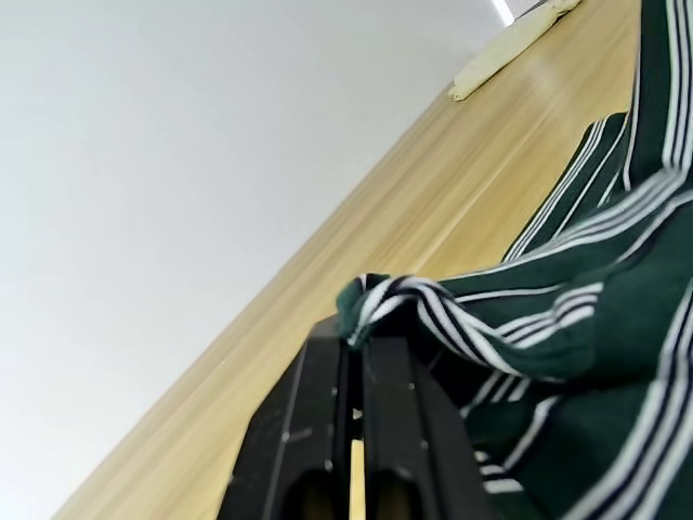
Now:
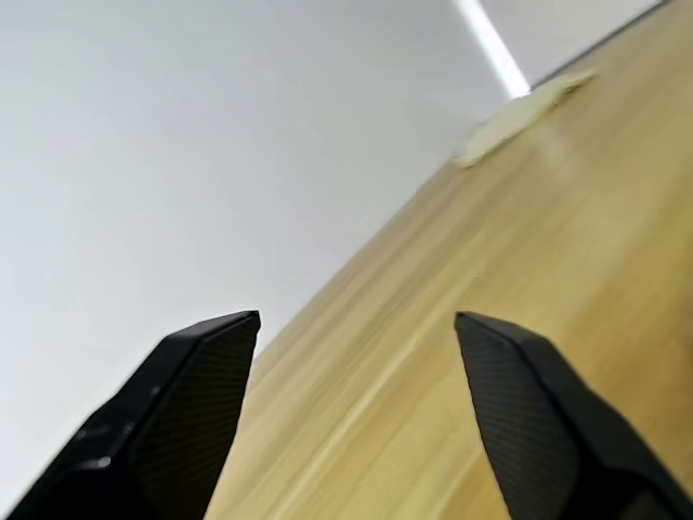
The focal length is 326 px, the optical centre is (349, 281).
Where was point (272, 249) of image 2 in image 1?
[254, 194]
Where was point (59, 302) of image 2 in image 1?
[36, 255]
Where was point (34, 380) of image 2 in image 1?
[21, 335]
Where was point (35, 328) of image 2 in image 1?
[15, 283]
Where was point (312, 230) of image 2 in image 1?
[294, 172]
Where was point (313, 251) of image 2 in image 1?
[297, 195]
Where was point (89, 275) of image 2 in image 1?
[64, 225]
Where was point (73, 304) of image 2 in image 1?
[51, 256]
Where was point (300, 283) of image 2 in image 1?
[285, 228]
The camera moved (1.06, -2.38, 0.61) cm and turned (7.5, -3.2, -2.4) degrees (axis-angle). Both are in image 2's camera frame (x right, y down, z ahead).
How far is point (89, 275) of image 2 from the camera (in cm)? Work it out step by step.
Same point in image 1: (64, 225)
Lens distortion: small
Corrected for the turn = (64, 225) rotated by (-7.5, 3.2, 2.4) degrees = (100, 259)
Shift in y = 259 - 275 = -16 px
Pixels from centre = 259 - 281 = -22 px
Depth = (focal length × move down - pixels from centre × move ahead) / shift = (326 × (-2.38) - (-22) × 0.61) / (-16) = (-775.88 - (-13.42)) / (-16) = -762.46 / (-16) = 47.7 cm
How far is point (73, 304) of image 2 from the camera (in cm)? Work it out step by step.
Same point in image 1: (51, 256)
Lens distortion: small
Corrected for the turn = (51, 256) rotated by (-7.5, 3.2, 2.4) degrees = (84, 287)
Shift in y = 287 - 304 = -17 px
Pixels from centre = 287 - 281 = 6 px
Depth = (focal length × move down - pixels from centre × move ahead) / shift = (326 × (-2.38) - 6 × 0.61) / (-17) = (-775.88 - 3.66) / (-17) = -779.54 / (-17) = 45.9 cm
